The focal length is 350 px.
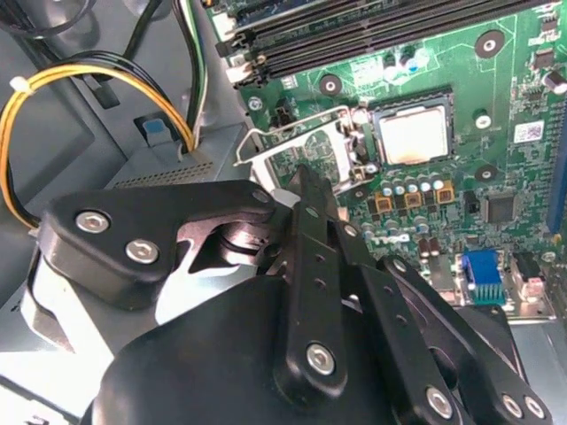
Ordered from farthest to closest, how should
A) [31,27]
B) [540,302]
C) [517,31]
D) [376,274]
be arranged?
[540,302] → [31,27] → [517,31] → [376,274]

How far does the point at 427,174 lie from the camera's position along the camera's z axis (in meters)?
0.21

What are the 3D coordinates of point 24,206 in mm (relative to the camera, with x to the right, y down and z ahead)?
(-135, -2, 181)

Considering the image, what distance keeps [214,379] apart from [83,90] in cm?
22.6

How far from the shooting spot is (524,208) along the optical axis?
21.6 centimetres

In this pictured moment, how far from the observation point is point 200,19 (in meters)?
0.18

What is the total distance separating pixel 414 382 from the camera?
0.07 metres

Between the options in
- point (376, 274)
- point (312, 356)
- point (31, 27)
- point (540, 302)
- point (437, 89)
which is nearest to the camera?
point (312, 356)

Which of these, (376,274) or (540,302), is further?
(540,302)

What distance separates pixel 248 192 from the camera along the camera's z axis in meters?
0.12

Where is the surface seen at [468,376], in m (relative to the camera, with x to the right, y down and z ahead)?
(0.049, 0.044, 0.091)

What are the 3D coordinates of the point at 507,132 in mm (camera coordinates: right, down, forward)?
(120, -41, 186)

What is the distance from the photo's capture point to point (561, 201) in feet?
0.65

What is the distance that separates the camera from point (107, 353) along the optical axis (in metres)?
0.07

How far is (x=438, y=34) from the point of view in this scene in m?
0.16

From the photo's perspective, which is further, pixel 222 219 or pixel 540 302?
pixel 540 302

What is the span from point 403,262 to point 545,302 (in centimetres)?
16.9

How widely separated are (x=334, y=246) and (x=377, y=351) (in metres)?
0.04

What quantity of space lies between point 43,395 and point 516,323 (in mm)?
269

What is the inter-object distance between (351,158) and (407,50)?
0.06 m

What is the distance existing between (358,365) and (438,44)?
0.502 feet

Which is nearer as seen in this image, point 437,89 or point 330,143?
point 437,89

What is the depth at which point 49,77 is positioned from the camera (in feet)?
0.46
